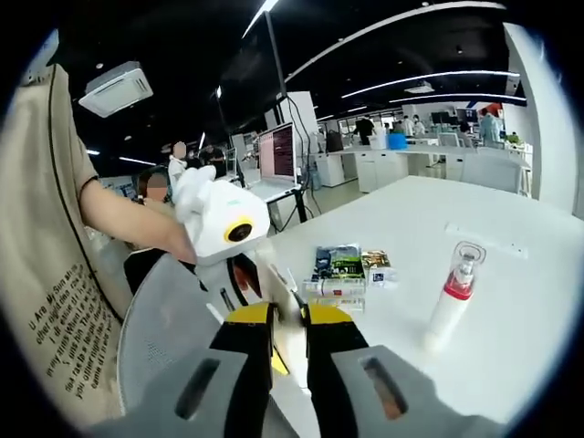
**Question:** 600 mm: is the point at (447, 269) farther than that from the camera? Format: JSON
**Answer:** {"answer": false}

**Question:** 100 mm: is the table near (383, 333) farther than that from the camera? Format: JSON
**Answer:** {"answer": true}

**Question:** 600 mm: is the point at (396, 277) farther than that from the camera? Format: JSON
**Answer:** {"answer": false}

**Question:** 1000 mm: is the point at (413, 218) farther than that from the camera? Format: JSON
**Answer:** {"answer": false}

